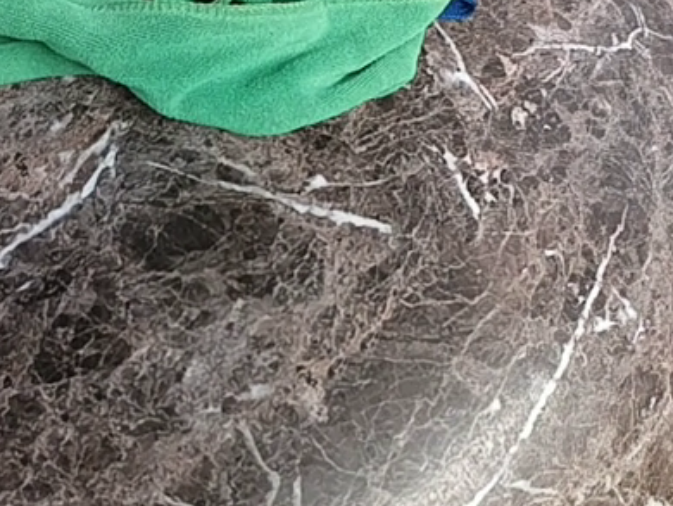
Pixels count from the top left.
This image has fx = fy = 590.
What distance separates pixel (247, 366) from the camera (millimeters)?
239

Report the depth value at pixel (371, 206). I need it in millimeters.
282

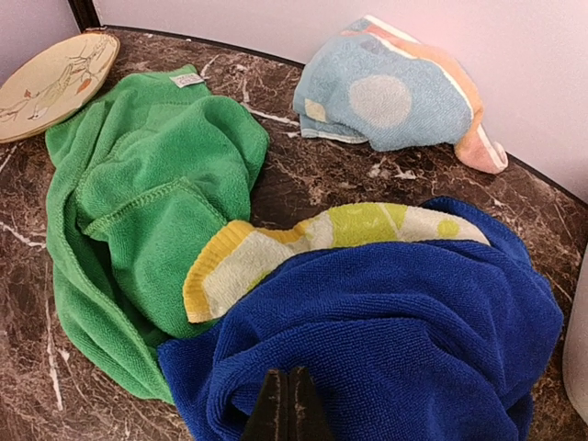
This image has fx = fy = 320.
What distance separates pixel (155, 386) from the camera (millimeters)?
147

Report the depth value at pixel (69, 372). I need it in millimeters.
168

